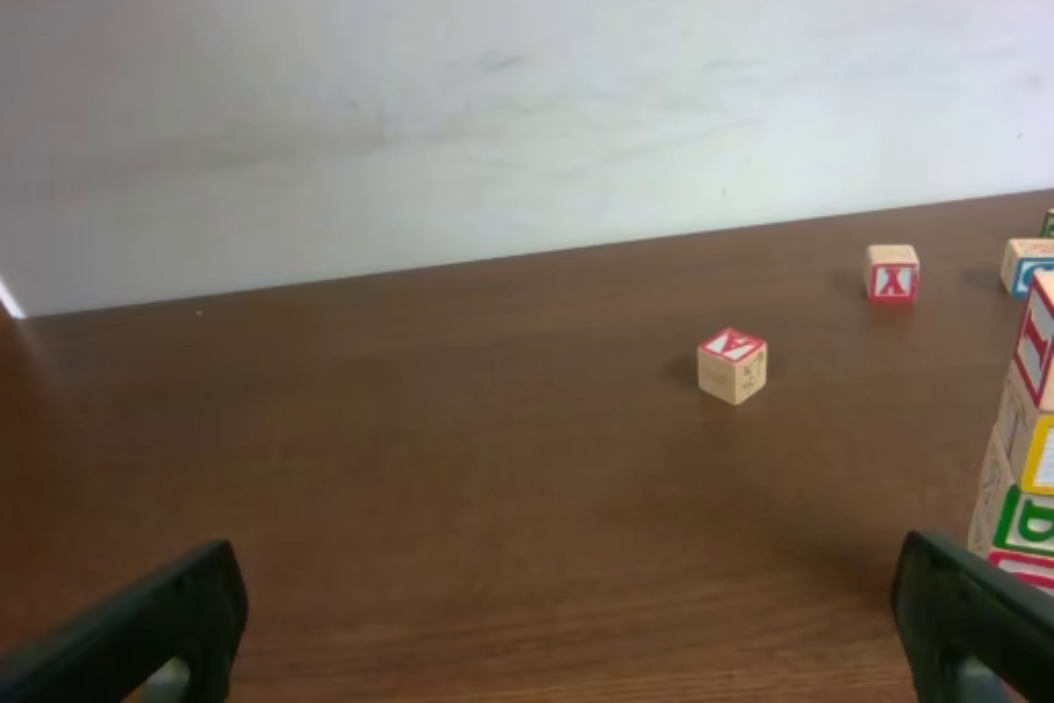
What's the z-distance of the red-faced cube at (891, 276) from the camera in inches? approximately 18.3 inches
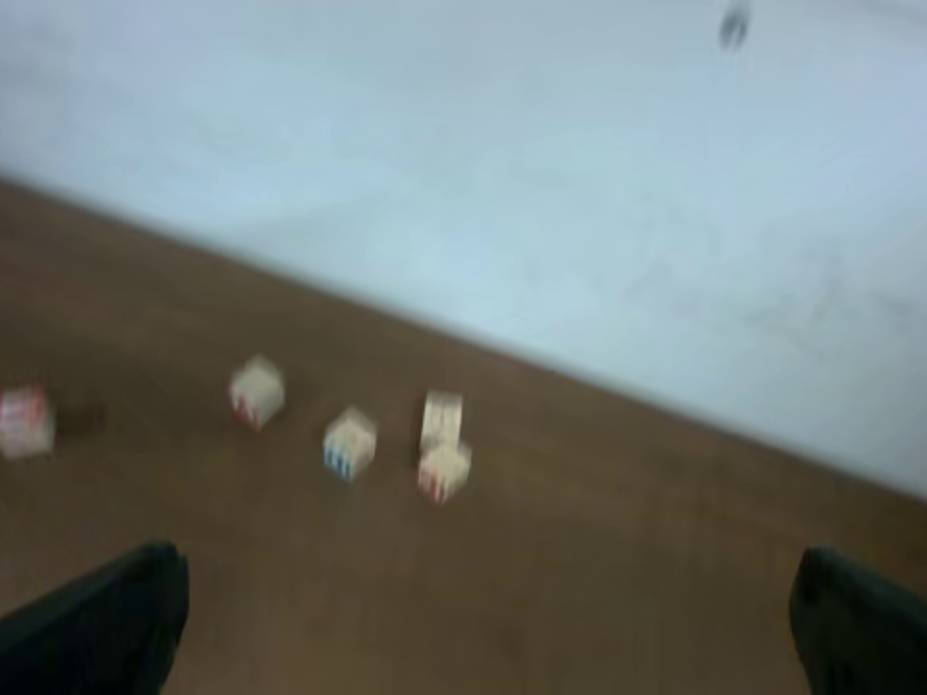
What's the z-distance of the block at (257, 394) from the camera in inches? approximately 19.8 inches
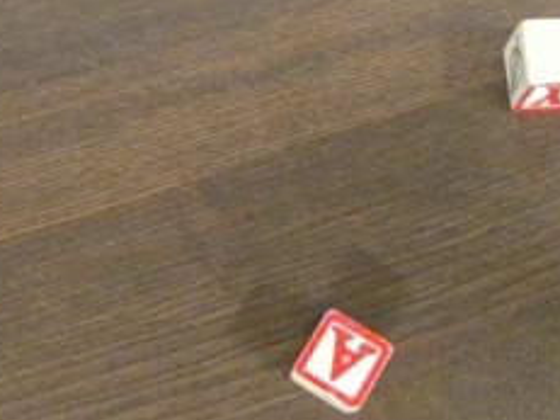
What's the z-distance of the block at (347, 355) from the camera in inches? approximately 12.2 inches
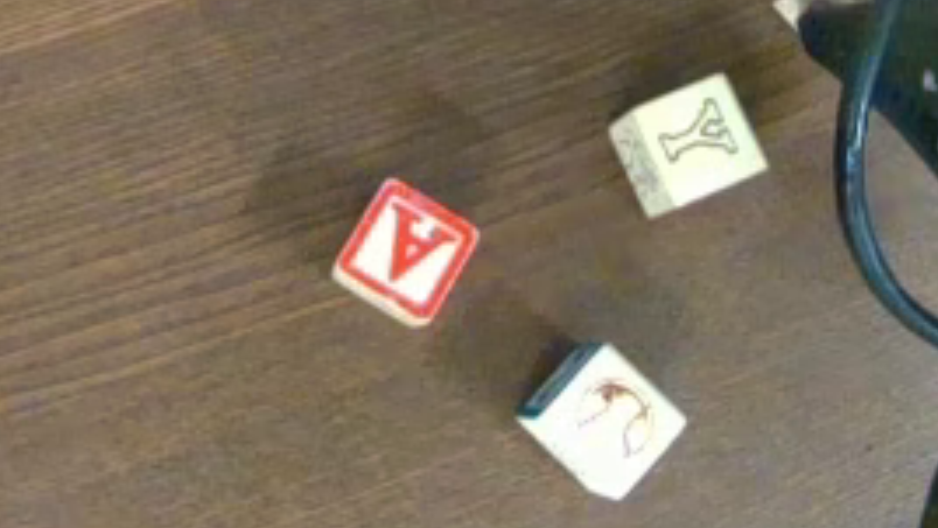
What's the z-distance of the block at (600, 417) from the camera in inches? approximately 12.0 inches
